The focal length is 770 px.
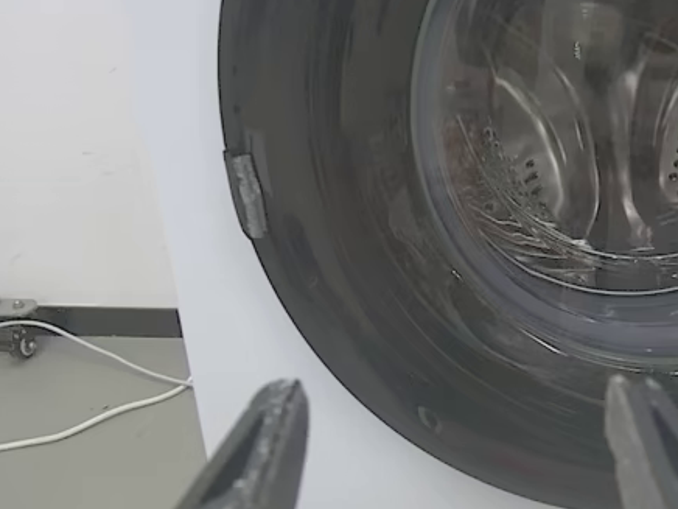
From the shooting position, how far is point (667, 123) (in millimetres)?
456

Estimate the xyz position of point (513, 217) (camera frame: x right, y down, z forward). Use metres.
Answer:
(0.112, -0.025, 0.486)

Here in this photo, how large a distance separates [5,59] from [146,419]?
52.3cm

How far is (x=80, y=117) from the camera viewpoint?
3.854 ft

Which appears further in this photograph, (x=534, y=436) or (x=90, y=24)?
(x=90, y=24)

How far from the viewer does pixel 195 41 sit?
1.457 ft

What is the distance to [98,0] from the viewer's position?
1.08 metres

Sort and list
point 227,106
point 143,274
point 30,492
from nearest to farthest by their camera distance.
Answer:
point 227,106 → point 30,492 → point 143,274

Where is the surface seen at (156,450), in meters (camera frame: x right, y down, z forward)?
(-0.237, 0.258, 1.032)

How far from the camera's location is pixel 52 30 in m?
1.12

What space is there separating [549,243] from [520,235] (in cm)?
2.2

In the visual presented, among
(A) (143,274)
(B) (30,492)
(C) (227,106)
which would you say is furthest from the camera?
(A) (143,274)

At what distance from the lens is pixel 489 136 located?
1.550 feet

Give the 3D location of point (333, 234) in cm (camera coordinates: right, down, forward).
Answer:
(-0.2, -1.1, 45.1)

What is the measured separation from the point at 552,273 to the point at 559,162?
71 millimetres

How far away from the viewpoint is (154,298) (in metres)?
1.29

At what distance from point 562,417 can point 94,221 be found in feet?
3.10

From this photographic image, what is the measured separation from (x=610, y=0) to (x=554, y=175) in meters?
0.11

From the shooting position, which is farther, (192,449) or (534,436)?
(192,449)

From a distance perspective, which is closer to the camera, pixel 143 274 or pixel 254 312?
pixel 254 312

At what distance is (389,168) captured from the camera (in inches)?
17.60

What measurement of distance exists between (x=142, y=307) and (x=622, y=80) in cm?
100.1

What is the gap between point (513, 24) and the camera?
1.455 ft
